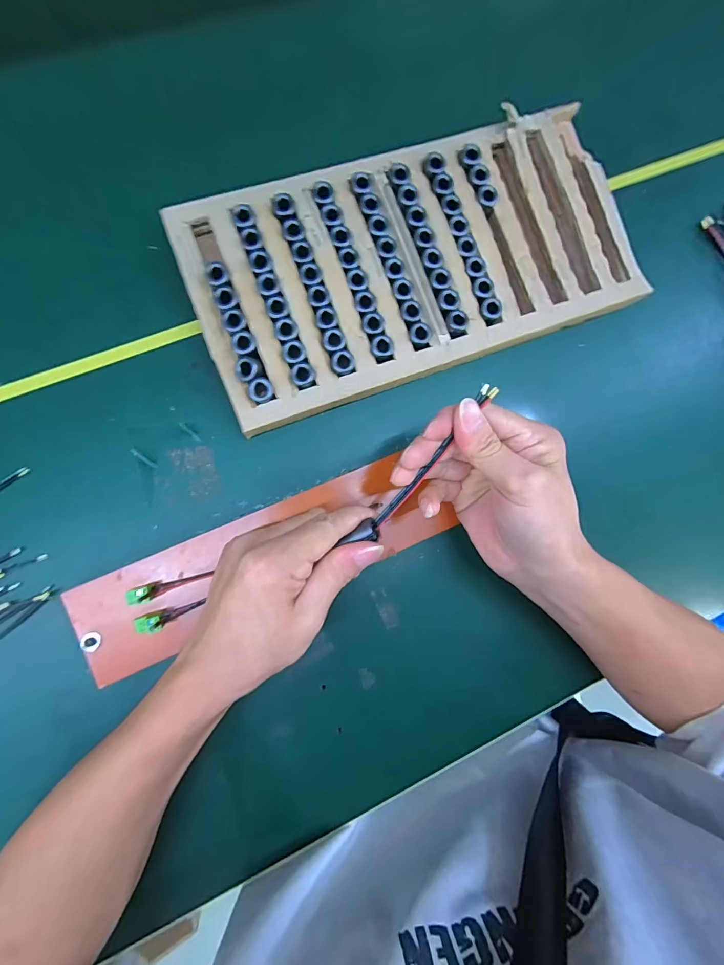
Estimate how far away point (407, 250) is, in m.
0.308
